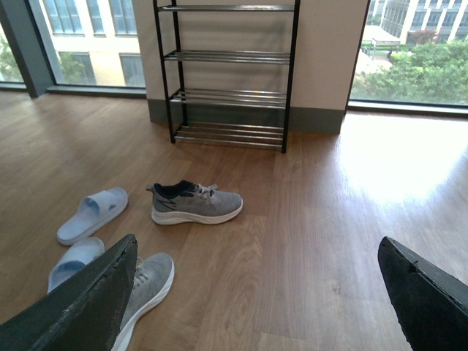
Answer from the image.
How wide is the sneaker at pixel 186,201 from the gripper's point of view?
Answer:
10.7 cm.
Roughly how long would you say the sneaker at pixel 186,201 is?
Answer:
26.0 cm.
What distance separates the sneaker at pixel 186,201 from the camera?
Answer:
82.9 cm.
